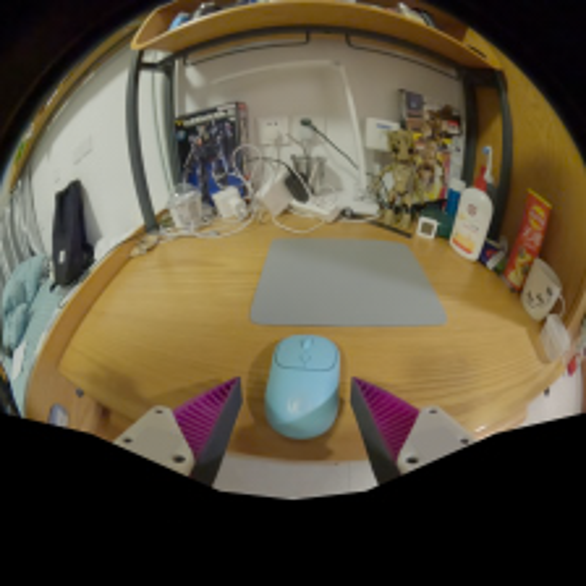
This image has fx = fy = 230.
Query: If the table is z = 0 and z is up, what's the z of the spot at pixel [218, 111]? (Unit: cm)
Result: Roughly 28.5 cm
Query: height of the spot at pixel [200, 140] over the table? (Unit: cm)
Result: Roughly 21.0 cm
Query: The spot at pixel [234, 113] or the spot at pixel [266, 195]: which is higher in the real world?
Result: The spot at pixel [234, 113]
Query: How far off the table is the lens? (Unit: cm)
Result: Roughly 20.5 cm
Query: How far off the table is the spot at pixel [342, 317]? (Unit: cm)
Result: Roughly 0.0 cm
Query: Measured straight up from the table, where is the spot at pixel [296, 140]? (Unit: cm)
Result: Roughly 17.3 cm
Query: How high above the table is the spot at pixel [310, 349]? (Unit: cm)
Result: Roughly 2.7 cm
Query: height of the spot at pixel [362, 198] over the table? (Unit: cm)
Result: Roughly 3.3 cm
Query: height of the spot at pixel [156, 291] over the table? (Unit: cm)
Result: Roughly 0.0 cm
